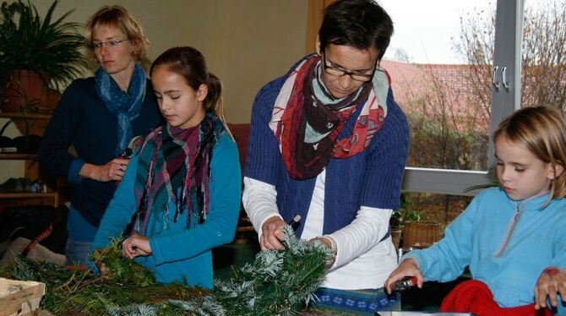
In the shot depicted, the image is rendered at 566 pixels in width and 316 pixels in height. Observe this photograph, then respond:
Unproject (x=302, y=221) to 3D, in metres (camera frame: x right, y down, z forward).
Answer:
(0.06, 0.19, 2.20)

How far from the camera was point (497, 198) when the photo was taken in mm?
2273

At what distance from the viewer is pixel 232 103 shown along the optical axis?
753 cm

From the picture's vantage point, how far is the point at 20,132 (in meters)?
5.73

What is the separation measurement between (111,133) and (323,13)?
1233 mm

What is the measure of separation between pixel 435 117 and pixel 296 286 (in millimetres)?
5426

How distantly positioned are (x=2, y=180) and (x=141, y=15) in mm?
1983

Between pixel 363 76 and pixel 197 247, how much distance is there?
2.56ft

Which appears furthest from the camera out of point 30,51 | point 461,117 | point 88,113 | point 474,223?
point 461,117

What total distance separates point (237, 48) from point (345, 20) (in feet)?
18.6

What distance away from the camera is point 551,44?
623 cm

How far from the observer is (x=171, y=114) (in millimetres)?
2588

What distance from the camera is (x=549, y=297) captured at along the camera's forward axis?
1840mm

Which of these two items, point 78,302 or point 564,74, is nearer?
point 78,302

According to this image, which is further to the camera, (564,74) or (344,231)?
(564,74)

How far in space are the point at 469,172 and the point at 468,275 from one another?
4.41 ft

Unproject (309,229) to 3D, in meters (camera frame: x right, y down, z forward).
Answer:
(0.08, 0.21, 2.20)

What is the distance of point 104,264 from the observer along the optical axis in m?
2.18

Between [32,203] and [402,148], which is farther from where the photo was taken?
[32,203]

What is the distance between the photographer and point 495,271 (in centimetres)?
211

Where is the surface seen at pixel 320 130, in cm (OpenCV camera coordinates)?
(11, -8, 222)

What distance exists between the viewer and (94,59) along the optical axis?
3.19 m

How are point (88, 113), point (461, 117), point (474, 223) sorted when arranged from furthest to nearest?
point (461, 117), point (88, 113), point (474, 223)
